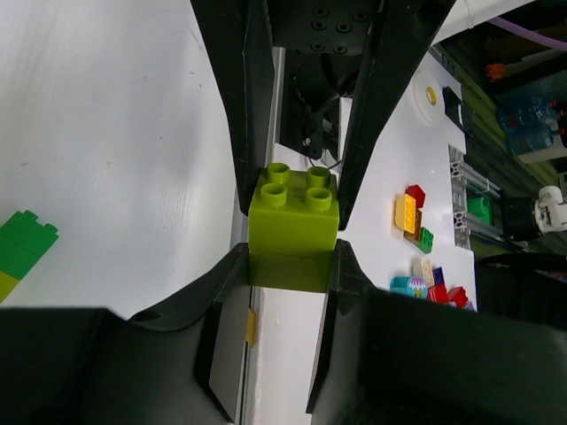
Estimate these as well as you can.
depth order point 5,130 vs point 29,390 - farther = point 5,130
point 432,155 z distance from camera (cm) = 74.3
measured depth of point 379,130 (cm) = 11.3
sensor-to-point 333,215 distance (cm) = 12.4
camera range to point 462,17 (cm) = 32.9
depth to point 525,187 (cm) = 403.7
